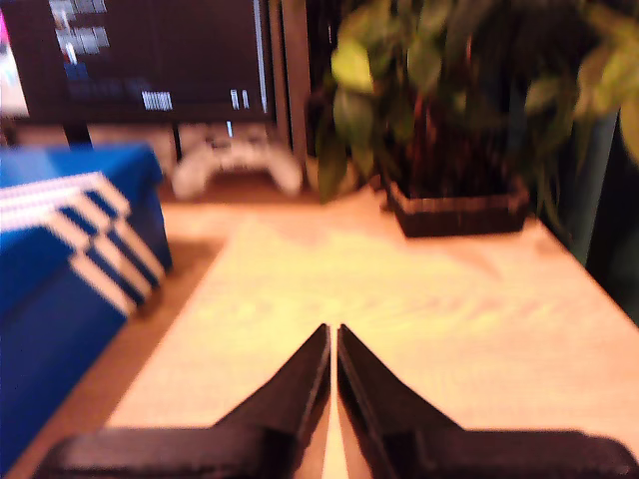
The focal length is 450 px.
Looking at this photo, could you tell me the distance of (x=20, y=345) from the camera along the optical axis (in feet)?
0.822

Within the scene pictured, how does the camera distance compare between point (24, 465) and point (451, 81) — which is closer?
point (24, 465)

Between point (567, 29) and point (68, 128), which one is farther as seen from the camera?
point (68, 128)

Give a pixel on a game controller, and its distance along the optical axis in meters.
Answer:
(235,159), 0.568 meters

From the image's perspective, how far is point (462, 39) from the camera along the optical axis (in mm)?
351

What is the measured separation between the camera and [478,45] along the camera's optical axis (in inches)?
14.61

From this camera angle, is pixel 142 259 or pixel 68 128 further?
pixel 68 128

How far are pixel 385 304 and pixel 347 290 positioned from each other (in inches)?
1.41

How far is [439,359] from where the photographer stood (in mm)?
312

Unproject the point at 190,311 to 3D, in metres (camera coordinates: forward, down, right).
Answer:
(0.368, 0.059, -0.109)

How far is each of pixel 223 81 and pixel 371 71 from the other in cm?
13.6

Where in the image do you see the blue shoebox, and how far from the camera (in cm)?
[70, 258], 28.2 cm

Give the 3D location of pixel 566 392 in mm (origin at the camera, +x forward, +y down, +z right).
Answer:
(284, 96, 150)

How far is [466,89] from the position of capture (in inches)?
15.67

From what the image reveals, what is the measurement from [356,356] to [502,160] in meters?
0.445

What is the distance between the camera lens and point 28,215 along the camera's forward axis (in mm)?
268

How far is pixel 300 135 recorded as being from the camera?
1.899 ft

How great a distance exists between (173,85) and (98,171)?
14.0cm

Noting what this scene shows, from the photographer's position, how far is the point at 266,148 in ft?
1.853
